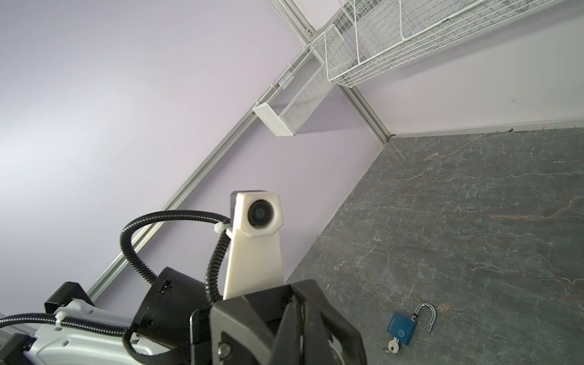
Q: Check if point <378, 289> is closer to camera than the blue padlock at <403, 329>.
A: No.
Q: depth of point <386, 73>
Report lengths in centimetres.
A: Approx. 65.7 cm.
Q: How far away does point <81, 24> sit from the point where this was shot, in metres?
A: Approx. 0.579 m.
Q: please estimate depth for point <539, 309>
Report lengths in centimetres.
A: Approx. 29.4 cm.
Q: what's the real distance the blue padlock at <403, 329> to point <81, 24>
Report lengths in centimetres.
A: Approx. 90.0 cm.
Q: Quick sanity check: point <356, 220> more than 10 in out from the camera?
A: Yes.
